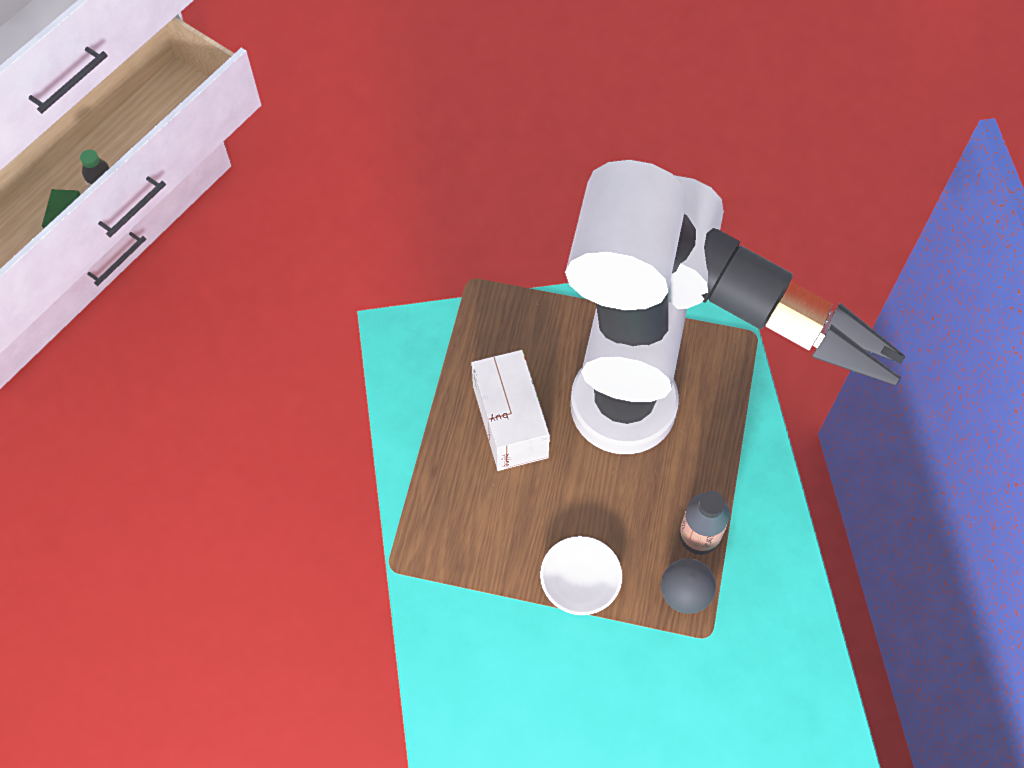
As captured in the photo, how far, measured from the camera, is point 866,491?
2.207 m

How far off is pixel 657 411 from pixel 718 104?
1367 millimetres

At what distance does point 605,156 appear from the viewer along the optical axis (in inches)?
107.97

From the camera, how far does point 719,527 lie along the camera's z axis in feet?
4.973

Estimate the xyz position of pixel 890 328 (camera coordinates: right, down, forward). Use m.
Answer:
(0.598, -0.088, 1.990)

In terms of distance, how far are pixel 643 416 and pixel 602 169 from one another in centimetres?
41.3

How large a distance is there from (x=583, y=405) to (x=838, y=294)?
3.686 feet

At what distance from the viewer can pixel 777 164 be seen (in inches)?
107.56

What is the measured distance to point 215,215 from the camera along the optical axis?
267.5 cm

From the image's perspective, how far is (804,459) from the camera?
241.8 centimetres

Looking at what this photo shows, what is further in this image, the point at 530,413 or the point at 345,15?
the point at 345,15

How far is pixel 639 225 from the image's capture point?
1269 mm

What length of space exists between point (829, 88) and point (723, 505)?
1.623 metres

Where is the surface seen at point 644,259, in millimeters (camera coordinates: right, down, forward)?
(132, -124, 1258)

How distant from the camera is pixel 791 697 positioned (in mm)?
1509

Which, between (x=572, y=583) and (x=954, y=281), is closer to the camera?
(x=572, y=583)

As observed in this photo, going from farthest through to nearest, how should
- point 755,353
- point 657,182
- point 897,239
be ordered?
point 897,239, point 755,353, point 657,182
